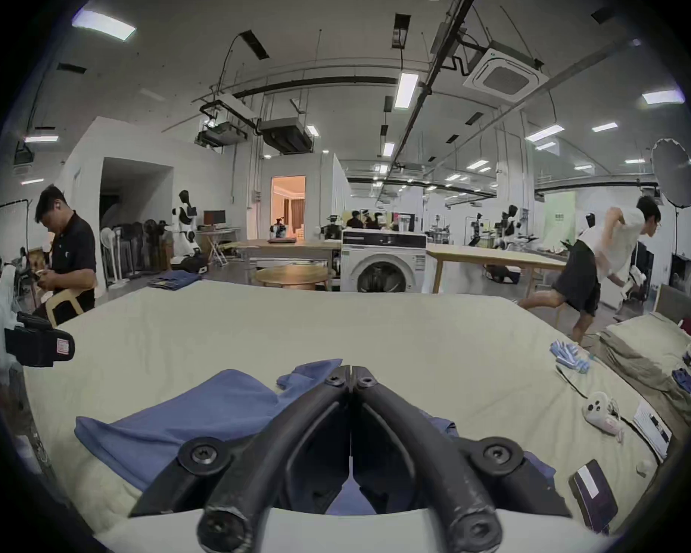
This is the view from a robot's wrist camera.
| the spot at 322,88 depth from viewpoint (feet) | 15 |
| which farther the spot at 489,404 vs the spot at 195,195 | spot at 195,195 |
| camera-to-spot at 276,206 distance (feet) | 21 |
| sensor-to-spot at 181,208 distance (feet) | 9 |
